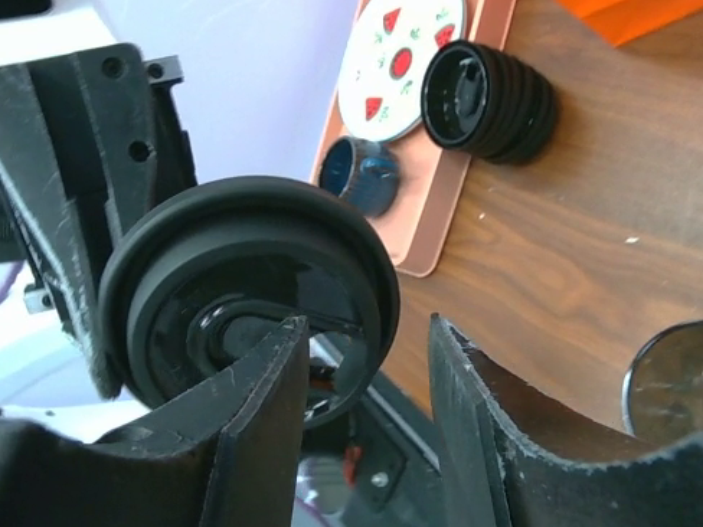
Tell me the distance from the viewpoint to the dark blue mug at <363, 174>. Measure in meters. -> 0.578 meters
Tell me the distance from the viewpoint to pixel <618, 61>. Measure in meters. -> 0.448 meters
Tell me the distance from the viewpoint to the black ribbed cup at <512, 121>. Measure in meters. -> 0.453 meters
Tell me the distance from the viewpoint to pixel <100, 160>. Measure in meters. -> 0.206 meters
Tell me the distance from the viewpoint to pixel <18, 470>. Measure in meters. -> 0.035 meters
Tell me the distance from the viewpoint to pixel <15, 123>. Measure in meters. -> 0.196 meters
